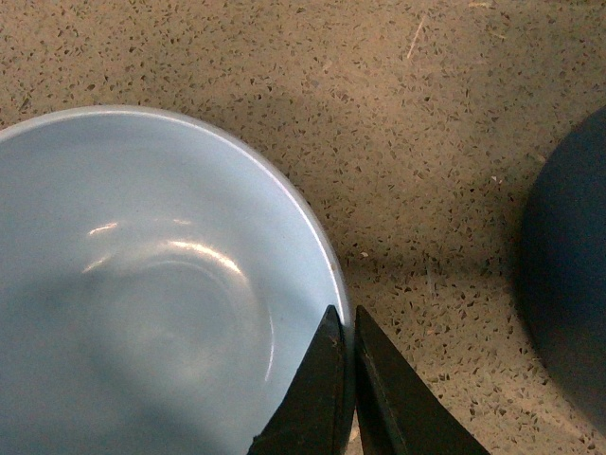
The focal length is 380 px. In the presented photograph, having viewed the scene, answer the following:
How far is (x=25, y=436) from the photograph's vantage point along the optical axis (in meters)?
0.116

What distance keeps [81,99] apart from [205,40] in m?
0.060

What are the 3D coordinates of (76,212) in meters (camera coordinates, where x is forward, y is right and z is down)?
(0.124, -0.075, -0.006)

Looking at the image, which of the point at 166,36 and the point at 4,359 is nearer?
the point at 4,359

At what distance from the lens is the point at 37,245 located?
0.401 ft

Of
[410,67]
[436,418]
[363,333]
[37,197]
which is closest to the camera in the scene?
[436,418]

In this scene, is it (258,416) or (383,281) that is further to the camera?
(383,281)

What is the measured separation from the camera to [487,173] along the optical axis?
6.09 inches

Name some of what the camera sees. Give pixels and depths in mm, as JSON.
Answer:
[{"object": "blue bowl", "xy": [142, 285], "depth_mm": 137}, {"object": "dark pot", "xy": [567, 285], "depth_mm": 117}]

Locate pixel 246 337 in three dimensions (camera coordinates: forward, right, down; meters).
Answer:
(0.134, -0.020, 0.038)

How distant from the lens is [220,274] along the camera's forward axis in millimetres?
137

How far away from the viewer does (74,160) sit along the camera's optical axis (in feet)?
0.354

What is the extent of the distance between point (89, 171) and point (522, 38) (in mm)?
181

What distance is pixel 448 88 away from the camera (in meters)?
0.160

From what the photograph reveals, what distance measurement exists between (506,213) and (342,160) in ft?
0.229

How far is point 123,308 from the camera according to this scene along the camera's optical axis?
0.444 feet

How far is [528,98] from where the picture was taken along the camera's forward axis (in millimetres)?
160

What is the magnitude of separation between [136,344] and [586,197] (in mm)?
156
